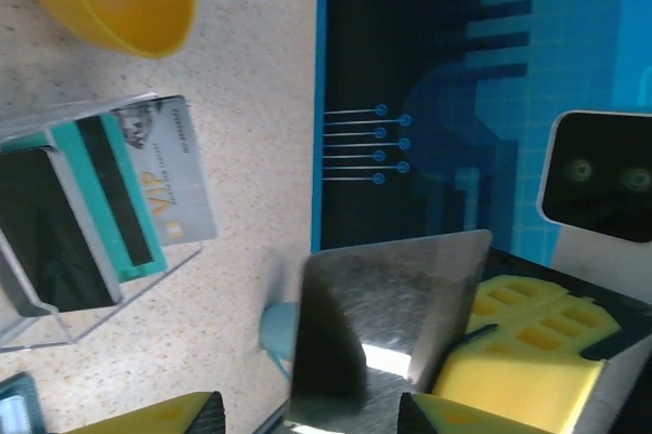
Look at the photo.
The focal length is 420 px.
Q: If a tracker's offset is estimated x minus true x (rightward positive), and it put the estimate on the pale grey card seen at [181, 152] when the truth was the dark card seen at [40, 233], is the offset negative or positive?
A) negative
B) positive
A: B
Q: If the photo were rotated 180 degrees, would the dark card seen at [40, 233] be to the left or right of the silvery card seen at [391, 292]?
A) left
B) right
A: B
Q: Does a band rising from the image's bottom edge touch the pale grey card seen at [181, 152] before it touches the dark card seen at [40, 233]?
A) no
B) yes
A: A
Q: Because of the pale grey card seen at [181, 152], which side of the frame is the safe lane, right or left?
A) right
B) left
A: A
Q: Suppose you skip the pale grey card seen at [181, 152] except when it is nearer the camera than the silvery card seen at [391, 292]. Do you skip the pale grey card seen at [181, 152]?
A) no
B) yes
A: B
Q: Relative to the teal card seen at [91, 178], which way, right or left in the camera view, is the gripper's sideways misalignment?
A) right
B) left
A: A
